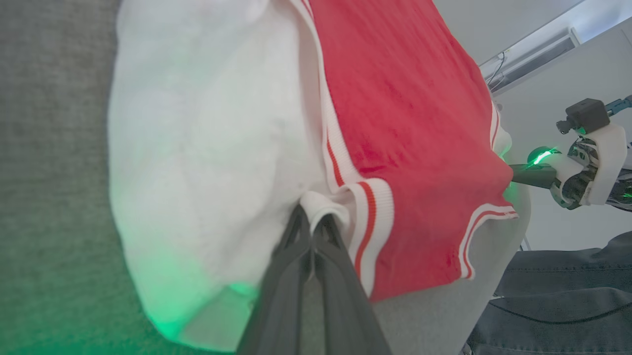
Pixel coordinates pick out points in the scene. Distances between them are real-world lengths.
For the log: distance between pixel (567, 318) and pixel (363, 128)? No need to be exact. -> 63 centimetres.
Compute the norm of the vector from pixel (340, 65) to pixel (554, 327). No need to be exact. -> 66 centimetres.
distance from camera to pixel (363, 128)? No need to be exact. -> 14 centimetres.
checking depth order, pixel (340, 65) or pixel (567, 318) nearer the camera? -> Pixel (340, 65).
